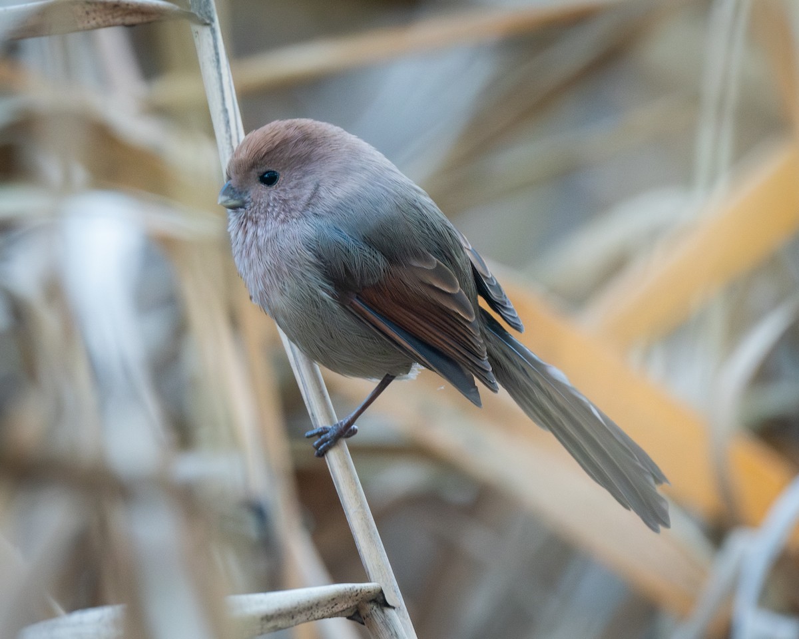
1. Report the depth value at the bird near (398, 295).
9.7 in, roughly.
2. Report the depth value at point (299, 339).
9.6 in, roughly.
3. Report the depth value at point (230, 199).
9.8 in, roughly.
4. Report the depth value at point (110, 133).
11.5 in, roughly.
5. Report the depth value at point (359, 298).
9.8 in, roughly.
